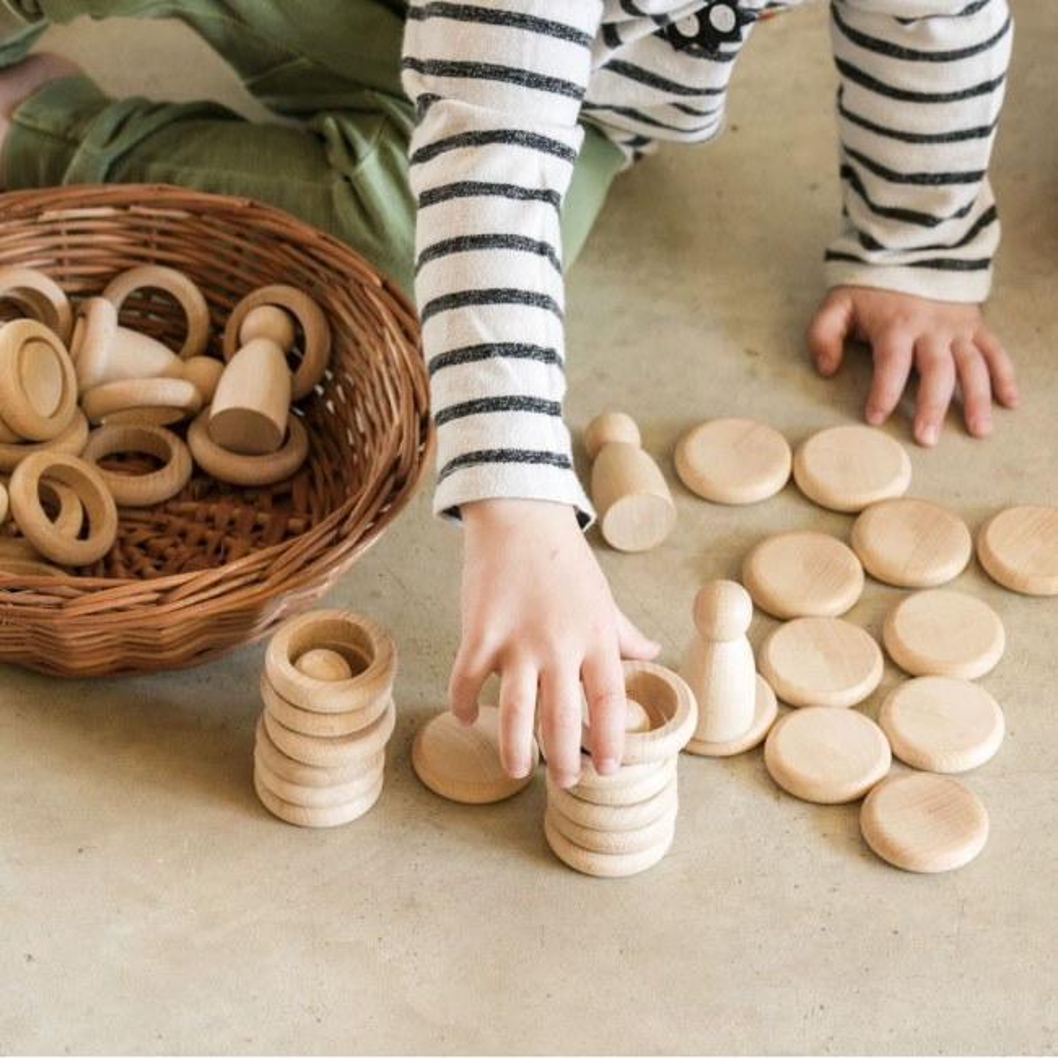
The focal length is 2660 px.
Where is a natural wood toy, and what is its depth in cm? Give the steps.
Pixel: (725, 674)
Edge pixels: (718, 581), (731, 754)
Size in pixels = √((731 − 718)² + (754 − 581)²) = 173 px
Physical size ≈ 6.6 cm
Depth = focal length × physical size / size in pixels = 2660 × 6.6 / 173 = 101.5 cm
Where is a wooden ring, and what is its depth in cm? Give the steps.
Pixel: (332, 744)
Edge pixels: (275, 744), (391, 734)
Size in pixels = √((391 − 275)² + (744 − 734)²) = 116 px
Physical size ≈ 4.2 cm
Depth = focal length × physical size / size in pixels = 2660 × 4.2 / 116 = 96.3 cm
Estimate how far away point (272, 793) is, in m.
1.000
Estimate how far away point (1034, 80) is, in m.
1.413
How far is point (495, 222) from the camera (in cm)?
96.3
